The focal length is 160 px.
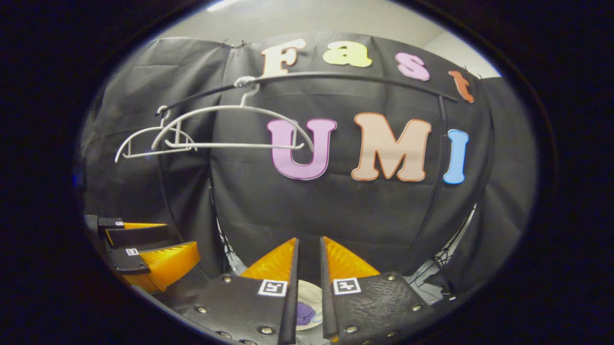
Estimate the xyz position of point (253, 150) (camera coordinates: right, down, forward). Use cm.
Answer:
(-26.0, -13.7, 68.0)

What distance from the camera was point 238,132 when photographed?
68.3 centimetres

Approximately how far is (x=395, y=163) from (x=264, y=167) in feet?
1.92

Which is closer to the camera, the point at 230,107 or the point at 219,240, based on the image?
the point at 230,107

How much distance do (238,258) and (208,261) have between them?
32.8cm

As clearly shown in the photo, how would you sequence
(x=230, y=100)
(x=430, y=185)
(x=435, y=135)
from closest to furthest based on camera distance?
1. (x=435, y=135)
2. (x=430, y=185)
3. (x=230, y=100)

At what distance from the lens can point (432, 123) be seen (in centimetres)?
48.5

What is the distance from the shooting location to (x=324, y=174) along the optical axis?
66.3 centimetres

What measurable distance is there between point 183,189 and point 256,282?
74.6 cm

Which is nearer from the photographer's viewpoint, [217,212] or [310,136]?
[310,136]

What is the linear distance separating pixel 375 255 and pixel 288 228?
516 millimetres

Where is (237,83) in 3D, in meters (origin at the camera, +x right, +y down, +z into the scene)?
(-0.168, -0.249, 0.270)

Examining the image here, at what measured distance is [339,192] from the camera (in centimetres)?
66.3

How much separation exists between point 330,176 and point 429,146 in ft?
1.62

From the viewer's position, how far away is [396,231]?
639mm

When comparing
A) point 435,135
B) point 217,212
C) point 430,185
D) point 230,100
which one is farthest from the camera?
point 217,212

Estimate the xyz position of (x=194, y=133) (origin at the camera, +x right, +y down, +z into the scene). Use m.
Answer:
(-0.545, -0.231, 0.559)

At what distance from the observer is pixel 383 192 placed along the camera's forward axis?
0.62 m

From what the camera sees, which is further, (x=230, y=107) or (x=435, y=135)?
(x=435, y=135)

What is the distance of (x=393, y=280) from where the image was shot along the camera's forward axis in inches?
2.31

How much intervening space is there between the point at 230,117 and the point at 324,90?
1.620 ft

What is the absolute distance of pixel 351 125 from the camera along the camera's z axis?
578mm

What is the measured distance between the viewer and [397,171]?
0.58 metres
